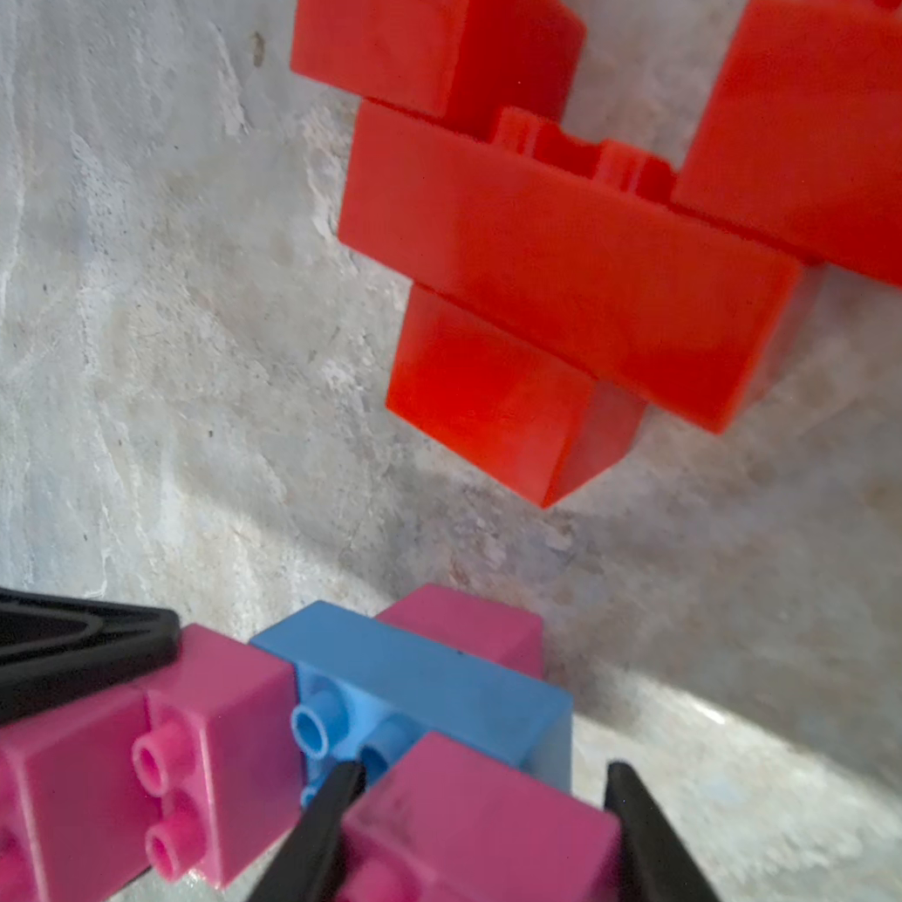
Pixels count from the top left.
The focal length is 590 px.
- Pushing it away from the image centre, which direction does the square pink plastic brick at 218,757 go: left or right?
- left
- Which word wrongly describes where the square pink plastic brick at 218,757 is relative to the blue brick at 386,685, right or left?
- right
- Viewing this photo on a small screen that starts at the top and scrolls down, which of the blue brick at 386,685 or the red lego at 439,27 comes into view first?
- the red lego
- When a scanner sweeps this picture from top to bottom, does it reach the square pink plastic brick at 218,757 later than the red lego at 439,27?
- yes
